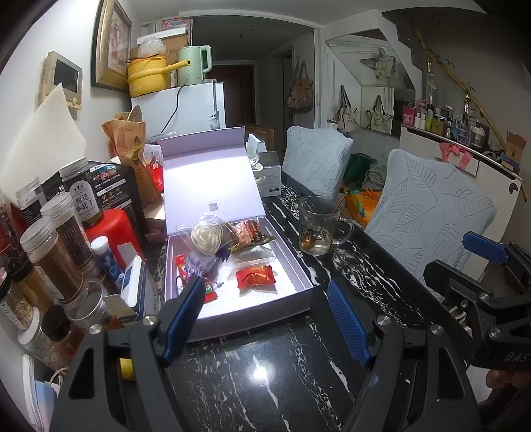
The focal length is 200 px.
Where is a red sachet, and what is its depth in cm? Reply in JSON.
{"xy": [261, 275], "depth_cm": 34.7}
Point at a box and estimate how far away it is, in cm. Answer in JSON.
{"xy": [207, 167], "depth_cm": 47.9}
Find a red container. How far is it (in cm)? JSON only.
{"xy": [115, 225], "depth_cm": 27.9}
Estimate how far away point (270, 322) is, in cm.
29.6
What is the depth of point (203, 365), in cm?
23.0
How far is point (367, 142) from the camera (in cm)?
209.7
